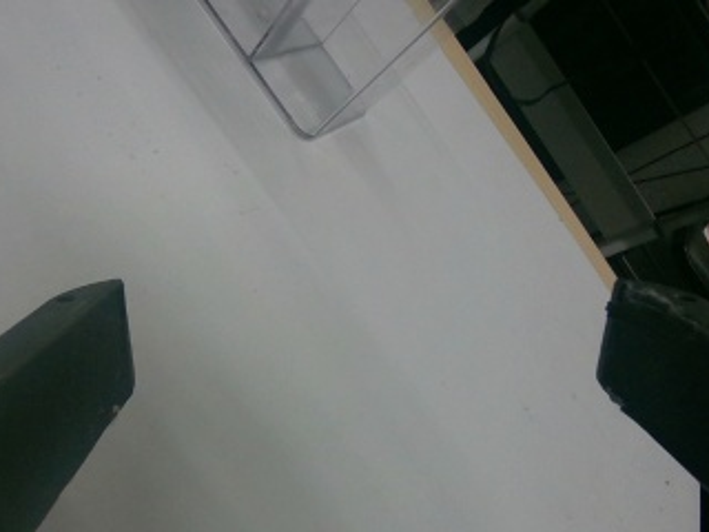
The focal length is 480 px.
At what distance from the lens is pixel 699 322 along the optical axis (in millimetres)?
73

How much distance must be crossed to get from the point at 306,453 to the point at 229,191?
95 millimetres

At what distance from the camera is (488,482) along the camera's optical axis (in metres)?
0.209

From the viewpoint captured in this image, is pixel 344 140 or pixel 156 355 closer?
pixel 156 355

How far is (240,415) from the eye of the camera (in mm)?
145

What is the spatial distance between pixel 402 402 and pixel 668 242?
1.611 meters

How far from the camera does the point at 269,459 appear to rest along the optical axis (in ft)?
0.480

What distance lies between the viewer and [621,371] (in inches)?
3.30

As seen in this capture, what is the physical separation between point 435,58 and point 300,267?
0.695ft

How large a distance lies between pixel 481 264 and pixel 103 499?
211mm

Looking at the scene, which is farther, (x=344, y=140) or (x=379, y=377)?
(x=344, y=140)

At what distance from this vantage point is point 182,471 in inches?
5.06

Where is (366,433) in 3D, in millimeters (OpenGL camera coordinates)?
(4, -61, -175)

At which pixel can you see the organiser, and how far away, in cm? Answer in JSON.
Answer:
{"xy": [322, 67], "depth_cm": 19.2}

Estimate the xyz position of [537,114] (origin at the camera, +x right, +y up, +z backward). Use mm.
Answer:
(552, 462, -1505)

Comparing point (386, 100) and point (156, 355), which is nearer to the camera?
point (156, 355)

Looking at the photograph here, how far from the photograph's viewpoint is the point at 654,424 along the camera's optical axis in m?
0.080

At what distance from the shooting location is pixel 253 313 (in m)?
0.162
